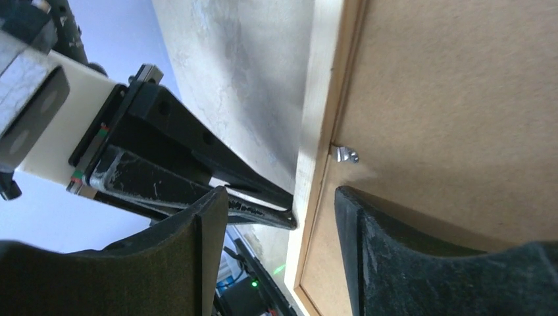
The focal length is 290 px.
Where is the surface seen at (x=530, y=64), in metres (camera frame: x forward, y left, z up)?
(0.063, -0.055, 0.022)

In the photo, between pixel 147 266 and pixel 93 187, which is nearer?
pixel 147 266

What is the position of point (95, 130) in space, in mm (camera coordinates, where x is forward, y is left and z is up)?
(142, 95, 16)

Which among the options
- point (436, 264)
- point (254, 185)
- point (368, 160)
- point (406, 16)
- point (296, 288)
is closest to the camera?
point (436, 264)

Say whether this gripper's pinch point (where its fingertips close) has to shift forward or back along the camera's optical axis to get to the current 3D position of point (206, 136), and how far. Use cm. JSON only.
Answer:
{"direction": "forward", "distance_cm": 2.2}

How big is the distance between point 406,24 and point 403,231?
0.203 ft

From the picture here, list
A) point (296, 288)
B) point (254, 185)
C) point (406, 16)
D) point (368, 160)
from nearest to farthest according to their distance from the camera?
point (406, 16) < point (368, 160) < point (254, 185) < point (296, 288)

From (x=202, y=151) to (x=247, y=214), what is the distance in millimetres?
49

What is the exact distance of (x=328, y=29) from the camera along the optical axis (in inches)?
3.96

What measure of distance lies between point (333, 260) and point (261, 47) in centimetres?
14.8

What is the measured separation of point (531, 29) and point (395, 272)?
62 mm

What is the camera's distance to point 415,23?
0.081 meters

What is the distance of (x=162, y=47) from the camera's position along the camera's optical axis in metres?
0.482

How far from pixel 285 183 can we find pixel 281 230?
80mm

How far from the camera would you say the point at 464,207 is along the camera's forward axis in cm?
9.0

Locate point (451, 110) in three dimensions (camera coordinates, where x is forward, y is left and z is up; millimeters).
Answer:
(82, -48, 15)

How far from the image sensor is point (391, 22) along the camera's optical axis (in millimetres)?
87

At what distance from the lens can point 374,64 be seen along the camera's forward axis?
0.098 metres

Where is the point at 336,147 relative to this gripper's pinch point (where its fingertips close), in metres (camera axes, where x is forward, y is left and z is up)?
(-0.015, -0.026, 0.023)

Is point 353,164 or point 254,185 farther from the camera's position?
point 254,185

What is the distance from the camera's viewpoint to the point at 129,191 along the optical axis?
0.141 m

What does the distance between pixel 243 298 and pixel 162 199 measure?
33.5cm

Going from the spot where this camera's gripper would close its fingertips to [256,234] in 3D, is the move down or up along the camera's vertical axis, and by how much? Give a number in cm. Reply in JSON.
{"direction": "down", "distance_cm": 8.5}

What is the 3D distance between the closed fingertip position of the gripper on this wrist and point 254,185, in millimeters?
38

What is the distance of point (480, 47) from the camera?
7.0cm

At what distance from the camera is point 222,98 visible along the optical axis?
301 mm

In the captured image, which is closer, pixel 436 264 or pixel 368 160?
pixel 436 264
